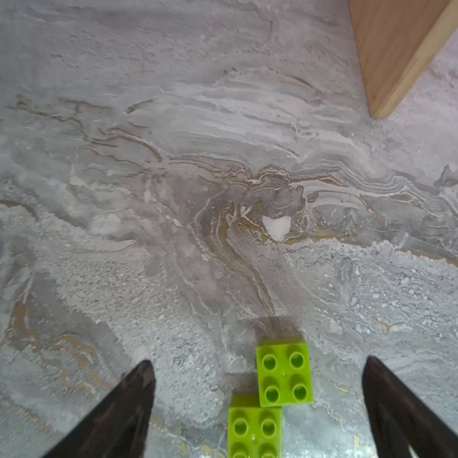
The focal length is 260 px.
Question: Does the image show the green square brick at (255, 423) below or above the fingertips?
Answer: below

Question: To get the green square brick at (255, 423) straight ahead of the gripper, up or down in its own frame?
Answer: down

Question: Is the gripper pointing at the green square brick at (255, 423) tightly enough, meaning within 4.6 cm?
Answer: no

